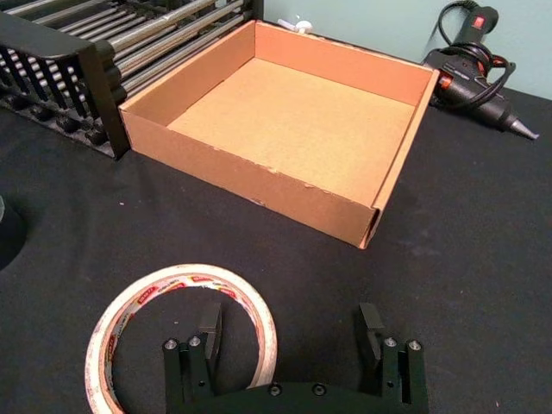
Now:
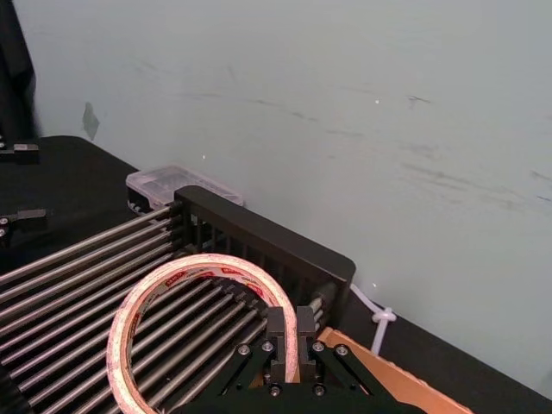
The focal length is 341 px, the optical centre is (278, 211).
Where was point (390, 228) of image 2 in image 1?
out of view
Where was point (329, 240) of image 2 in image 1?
out of view
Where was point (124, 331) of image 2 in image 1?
moved
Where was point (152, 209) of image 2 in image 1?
out of view
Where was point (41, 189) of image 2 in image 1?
out of view
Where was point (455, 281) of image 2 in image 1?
out of view
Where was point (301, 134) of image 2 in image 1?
out of view
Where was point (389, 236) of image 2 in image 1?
out of view
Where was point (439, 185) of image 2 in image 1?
out of view
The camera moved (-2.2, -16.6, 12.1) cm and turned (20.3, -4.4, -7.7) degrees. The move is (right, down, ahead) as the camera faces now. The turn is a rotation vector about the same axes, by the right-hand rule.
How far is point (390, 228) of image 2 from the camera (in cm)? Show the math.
Same point in image 1: out of view, so can't triangulate
Depth by eye ~ 35.1 cm
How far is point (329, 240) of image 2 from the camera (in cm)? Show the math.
Same point in image 1: out of view, so can't triangulate
Depth by eye ~ 40.5 cm
